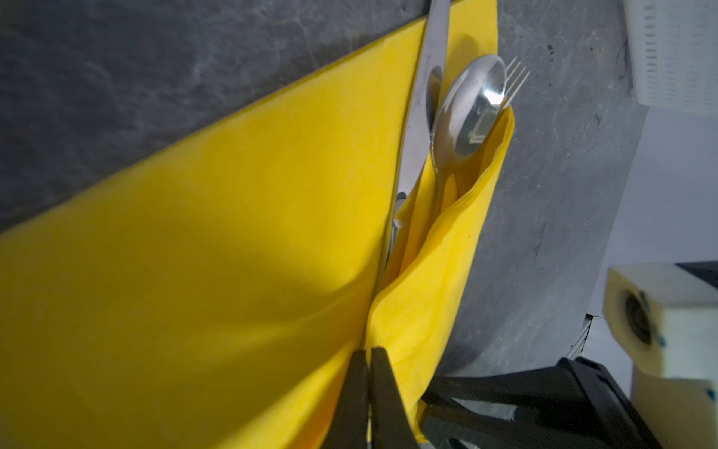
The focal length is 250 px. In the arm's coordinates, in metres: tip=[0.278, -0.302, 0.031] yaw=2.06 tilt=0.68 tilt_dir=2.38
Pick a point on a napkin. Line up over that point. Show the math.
Napkin: at (233, 233)
Going straight down, the gripper lands at: (343, 347)
Offset right in the image ~ -0.034 m
Offset up in the image ~ 0.052 m
Image right, in the arm's axes = (cos(yaw), sin(yaw)) = (cos(2.06), sin(2.06)) = (-0.470, 0.883)
Image up, in the arm's axes = (-sin(yaw), cos(yaw)) = (-0.883, -0.470)
Move = offset right * image right + offset up * image up = -0.034 * (-0.470, 0.883) + 0.052 * (-0.883, -0.470) = (-0.030, -0.054) m
New position = tip + move = (0.278, -0.302) + (-0.030, -0.054) = (0.248, -0.356) m
Length of the move = sqrt((-0.030)**2 + (-0.054)**2) = 0.062 m
Already lined up (within 0.02 m)? 0.062 >= 0.02, so no
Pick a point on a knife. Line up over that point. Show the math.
Knife: at (423, 117)
Going straight down, the gripper lands at: (343, 347)
Offset right in the image ~ 0.037 m
Offset up in the image ~ 0.084 m
Image right, in the arm's axes = (cos(yaw), sin(yaw)) = (cos(2.06), sin(2.06)) = (-0.470, 0.883)
Image up, in the arm's axes = (-sin(yaw), cos(yaw)) = (-0.883, -0.470)
Move = offset right * image right + offset up * image up = 0.037 * (-0.470, 0.883) + 0.084 * (-0.883, -0.470) = (-0.092, -0.007) m
New position = tip + move = (0.278, -0.302) + (-0.092, -0.007) = (0.186, -0.309) m
Length of the move = sqrt((-0.092)**2 + (-0.007)**2) = 0.092 m
Already lined up (within 0.02 m)? 0.092 >= 0.02, so no
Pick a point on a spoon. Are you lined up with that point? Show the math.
Spoon: at (471, 104)
Going straight down, the gripper lands at: (343, 347)
Offset right in the image ~ 0.049 m
Offset up in the image ~ 0.088 m
Image right, in the arm's axes = (cos(yaw), sin(yaw)) = (cos(2.06), sin(2.06)) = (-0.470, 0.883)
Image up, in the arm's axes = (-sin(yaw), cos(yaw)) = (-0.883, -0.470)
Move = offset right * image right + offset up * image up = 0.049 * (-0.470, 0.883) + 0.088 * (-0.883, -0.470) = (-0.101, 0.002) m
New position = tip + move = (0.278, -0.302) + (-0.101, 0.002) = (0.177, -0.300) m
Length of the move = sqrt((-0.101)**2 + 0.002**2) = 0.101 m
Lined up (within 0.02 m)? 0.101 >= 0.02, so no
